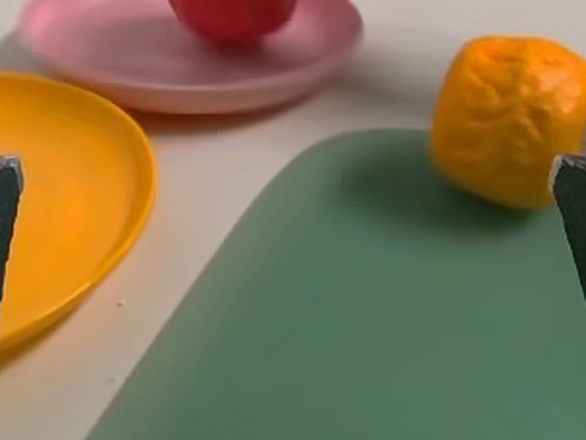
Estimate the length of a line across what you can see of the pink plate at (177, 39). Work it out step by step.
True span: about 18.7 cm
Endpoints: (18, 23), (353, 57)
Span in the image = sqrt((353 - 18)^2 + (57 - 23)^2) = 337 px
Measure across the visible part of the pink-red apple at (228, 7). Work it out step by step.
True span: about 6.7 cm
Endpoints: (175, 9), (296, 5)
Span in the image = sqrt((296 - 175)^2 + (9 - 5)^2) = 121 px
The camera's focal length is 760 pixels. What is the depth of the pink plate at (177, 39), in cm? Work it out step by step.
Depth = focal length * true span / span in the image = 760 * 18.7 / 337 = 42.2 cm
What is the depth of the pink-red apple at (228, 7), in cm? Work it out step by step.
Depth = focal length * true span / span in the image = 760 * 6.7 / 121 = 42.1 cm
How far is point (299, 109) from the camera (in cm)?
38.2
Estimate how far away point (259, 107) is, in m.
0.383
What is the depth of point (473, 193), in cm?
31.6
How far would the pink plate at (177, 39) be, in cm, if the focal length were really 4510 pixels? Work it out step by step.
Depth = focal length * true span / span in the image = 4510 * 18.7 / 337 = 250.3 cm
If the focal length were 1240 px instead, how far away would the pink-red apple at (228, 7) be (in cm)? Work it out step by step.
Depth = focal length * true span / span in the image = 1240 * 6.7 / 121 = 68.7 cm
